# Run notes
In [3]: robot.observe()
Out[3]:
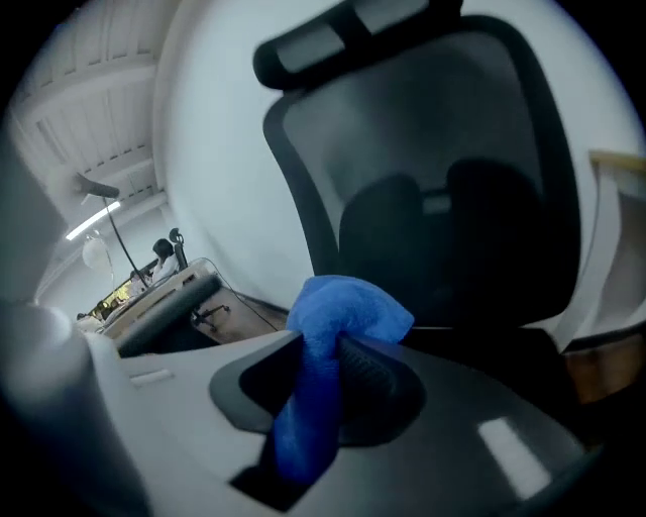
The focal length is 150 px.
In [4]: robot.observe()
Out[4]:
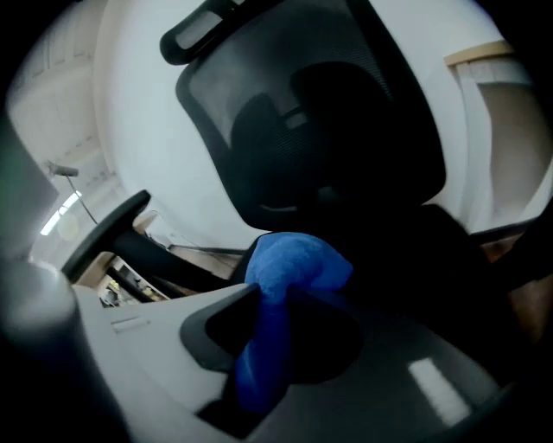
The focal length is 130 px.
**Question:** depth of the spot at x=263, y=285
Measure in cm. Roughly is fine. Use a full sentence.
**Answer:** The camera sees the spot at x=263, y=285 at a depth of 10 centimeters.

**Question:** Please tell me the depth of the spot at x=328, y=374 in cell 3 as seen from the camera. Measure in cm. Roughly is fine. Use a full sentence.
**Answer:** The depth of the spot at x=328, y=374 in cell 3 is 9 centimeters.

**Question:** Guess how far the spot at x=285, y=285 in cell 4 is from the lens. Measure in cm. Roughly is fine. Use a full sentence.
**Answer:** The depth of the spot at x=285, y=285 in cell 4 is 10 centimeters.

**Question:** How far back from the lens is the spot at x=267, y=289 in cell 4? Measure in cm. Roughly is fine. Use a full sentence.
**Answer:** The estimated depth of the spot at x=267, y=289 in cell 4 from the camera is 10 centimeters.

